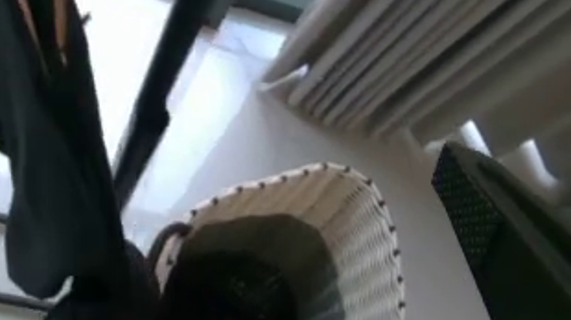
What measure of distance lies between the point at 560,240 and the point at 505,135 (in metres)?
1.473

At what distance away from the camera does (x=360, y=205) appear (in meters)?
0.941

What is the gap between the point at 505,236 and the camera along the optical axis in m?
0.189

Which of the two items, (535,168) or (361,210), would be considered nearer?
(361,210)

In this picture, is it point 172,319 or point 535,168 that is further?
point 535,168

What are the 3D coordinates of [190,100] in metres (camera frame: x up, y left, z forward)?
(0.145, 0.231, 1.433)

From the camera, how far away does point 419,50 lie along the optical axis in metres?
1.259

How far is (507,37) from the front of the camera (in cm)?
120.7

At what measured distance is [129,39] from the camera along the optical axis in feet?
4.158

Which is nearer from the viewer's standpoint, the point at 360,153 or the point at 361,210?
the point at 361,210

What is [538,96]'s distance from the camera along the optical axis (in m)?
1.438

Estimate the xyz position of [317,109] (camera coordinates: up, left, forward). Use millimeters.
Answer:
(126, -71, 1539)

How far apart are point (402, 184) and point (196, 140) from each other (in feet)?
1.727

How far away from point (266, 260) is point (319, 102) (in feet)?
1.694

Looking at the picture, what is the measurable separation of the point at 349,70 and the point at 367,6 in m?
0.203

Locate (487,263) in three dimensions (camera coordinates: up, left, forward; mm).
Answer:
(-32, -59, 197)

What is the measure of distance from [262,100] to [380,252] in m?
0.694

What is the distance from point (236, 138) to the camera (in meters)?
1.447

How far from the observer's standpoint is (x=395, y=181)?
61.45 inches

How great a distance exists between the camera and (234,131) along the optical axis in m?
1.451

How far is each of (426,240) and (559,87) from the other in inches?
17.17
